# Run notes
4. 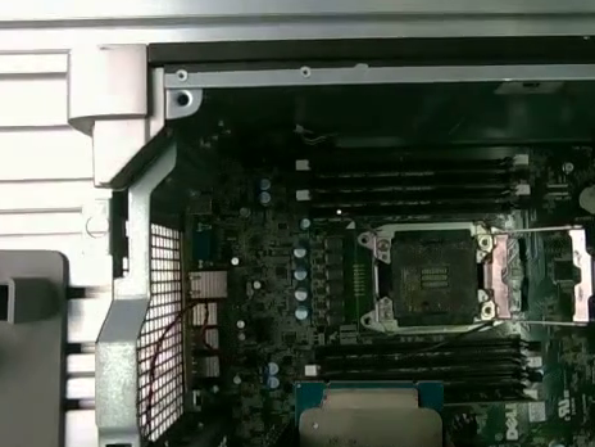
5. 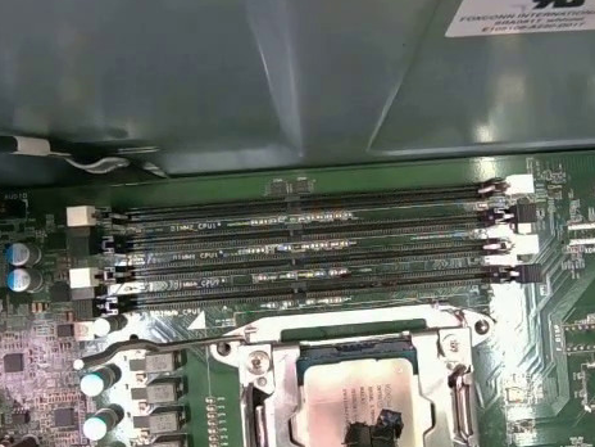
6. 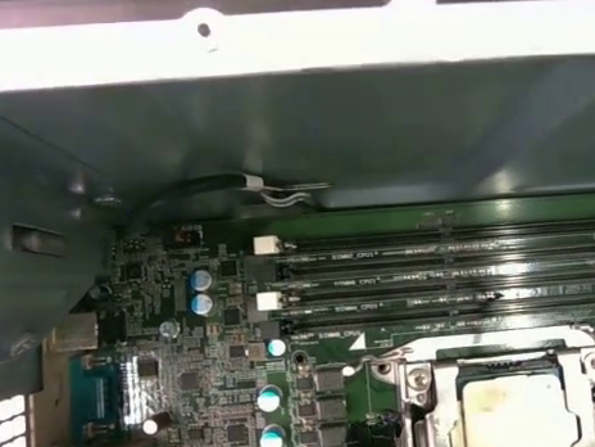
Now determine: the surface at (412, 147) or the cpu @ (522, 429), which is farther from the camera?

the cpu @ (522, 429)

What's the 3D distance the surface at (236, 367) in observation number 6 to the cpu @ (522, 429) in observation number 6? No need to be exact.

11cm

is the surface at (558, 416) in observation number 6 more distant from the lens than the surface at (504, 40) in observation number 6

yep

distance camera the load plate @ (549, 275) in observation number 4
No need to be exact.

34cm

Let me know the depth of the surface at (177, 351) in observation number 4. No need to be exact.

30cm

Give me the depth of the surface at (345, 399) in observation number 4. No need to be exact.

15cm

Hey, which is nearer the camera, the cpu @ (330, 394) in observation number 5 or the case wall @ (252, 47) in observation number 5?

the case wall

